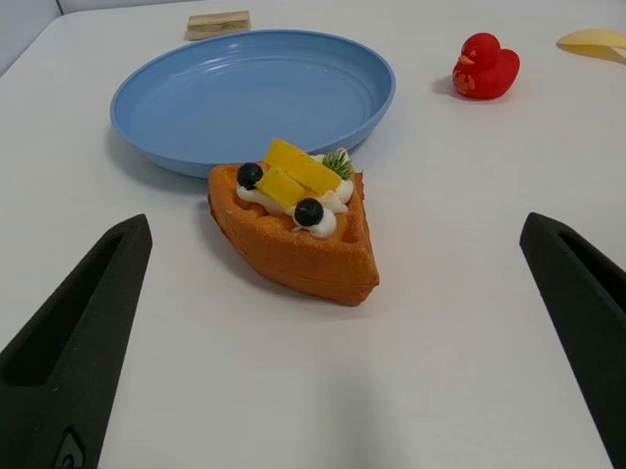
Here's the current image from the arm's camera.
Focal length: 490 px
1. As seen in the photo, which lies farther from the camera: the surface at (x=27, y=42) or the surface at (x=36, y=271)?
surface at (x=27, y=42)
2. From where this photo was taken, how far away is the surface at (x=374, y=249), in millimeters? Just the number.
259
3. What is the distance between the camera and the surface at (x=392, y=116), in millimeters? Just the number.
362
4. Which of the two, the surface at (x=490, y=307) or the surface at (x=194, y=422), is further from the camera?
surface at (x=490, y=307)
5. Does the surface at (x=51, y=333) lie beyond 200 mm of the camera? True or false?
False
